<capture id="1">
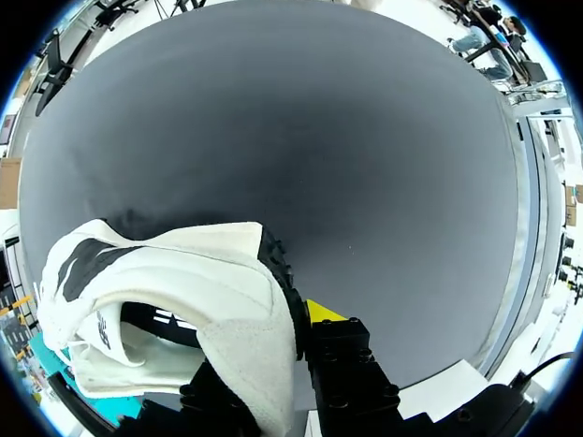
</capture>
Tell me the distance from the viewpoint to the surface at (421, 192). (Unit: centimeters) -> Looks like 19.3 centimeters.
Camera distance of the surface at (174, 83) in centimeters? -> I'd estimate 16.7 centimeters.
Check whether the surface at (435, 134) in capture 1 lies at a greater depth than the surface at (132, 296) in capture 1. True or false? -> true
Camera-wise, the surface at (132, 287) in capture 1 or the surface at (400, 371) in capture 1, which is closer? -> The nearer one is the surface at (132, 287) in capture 1.
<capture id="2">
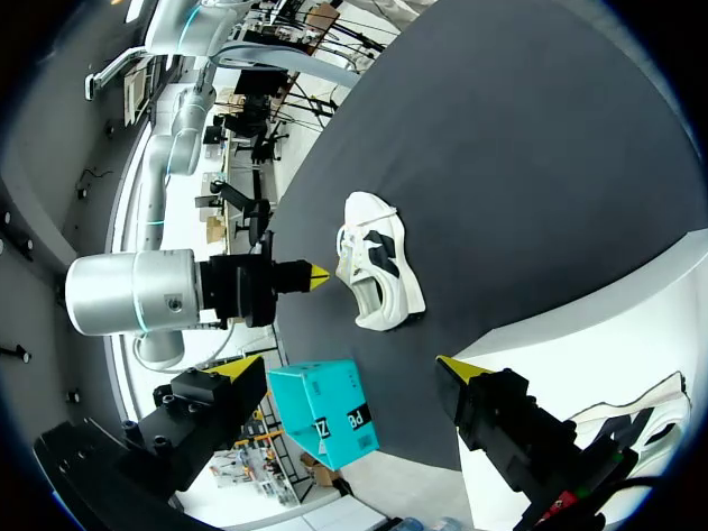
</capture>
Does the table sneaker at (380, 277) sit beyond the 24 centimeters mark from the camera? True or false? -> true
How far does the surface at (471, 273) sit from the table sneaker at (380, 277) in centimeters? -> Close to 15.0 centimeters.
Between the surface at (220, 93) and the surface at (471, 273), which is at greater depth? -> My answer is the surface at (220, 93).
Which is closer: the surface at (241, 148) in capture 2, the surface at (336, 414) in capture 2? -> That's the surface at (336, 414) in capture 2.
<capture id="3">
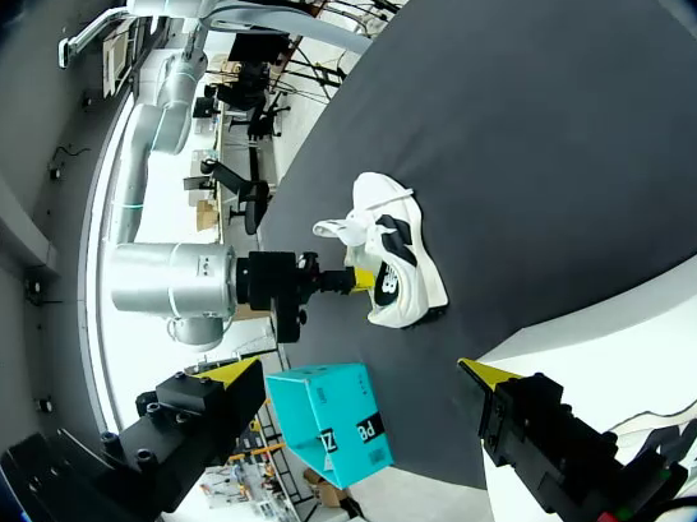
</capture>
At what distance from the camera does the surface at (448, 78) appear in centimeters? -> Looks like 35.1 centimeters.
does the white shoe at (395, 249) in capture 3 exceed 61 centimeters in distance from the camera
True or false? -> false
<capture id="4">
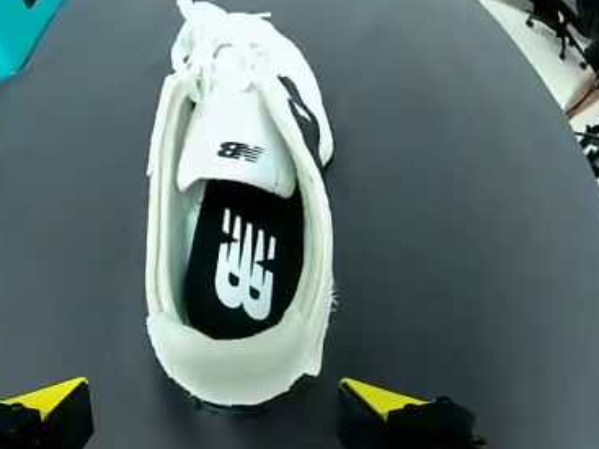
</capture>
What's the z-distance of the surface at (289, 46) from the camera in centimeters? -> That's 24.2 centimeters.
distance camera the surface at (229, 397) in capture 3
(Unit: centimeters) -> Depth: 7.5 centimeters.
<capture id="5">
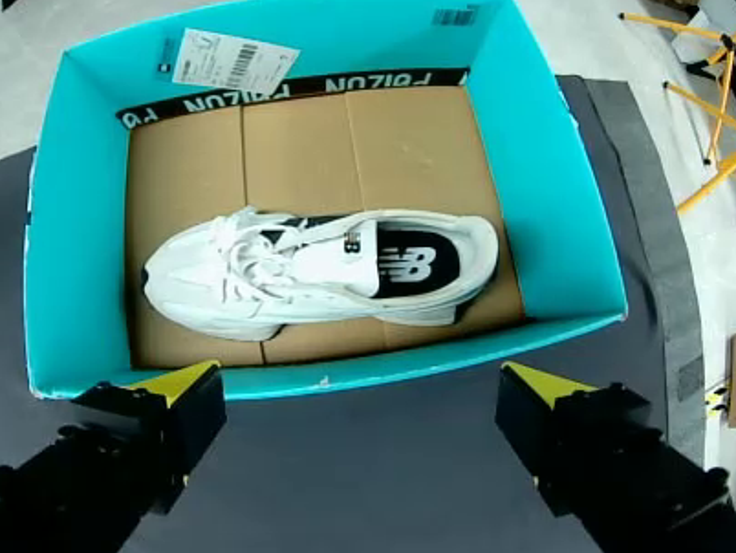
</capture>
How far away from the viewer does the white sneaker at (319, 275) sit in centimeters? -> Estimated at 25.4 centimeters.
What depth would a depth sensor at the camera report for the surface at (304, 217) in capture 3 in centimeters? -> Estimated at 82.1 centimeters.
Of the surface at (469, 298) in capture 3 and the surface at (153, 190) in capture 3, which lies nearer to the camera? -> The surface at (469, 298) in capture 3 is the nearer one.
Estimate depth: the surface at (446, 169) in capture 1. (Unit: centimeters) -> The surface at (446, 169) in capture 1 sits about 19.5 centimeters away.
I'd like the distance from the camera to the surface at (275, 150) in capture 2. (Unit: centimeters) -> Maybe 328.0 centimeters.
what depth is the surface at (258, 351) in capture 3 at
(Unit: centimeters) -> I'd estimate 311.9 centimeters.
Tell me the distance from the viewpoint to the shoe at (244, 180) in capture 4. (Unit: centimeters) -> Roughly 15.3 centimeters.
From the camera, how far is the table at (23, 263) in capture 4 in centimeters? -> Roughly 19.7 centimeters.
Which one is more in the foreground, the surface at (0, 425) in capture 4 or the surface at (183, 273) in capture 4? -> Going with the surface at (0, 425) in capture 4.
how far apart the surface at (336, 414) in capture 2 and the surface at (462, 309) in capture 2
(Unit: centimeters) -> Somewhere around 40.7 centimeters.
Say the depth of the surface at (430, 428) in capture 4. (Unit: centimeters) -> The surface at (430, 428) in capture 4 sits about 7.2 centimeters away.
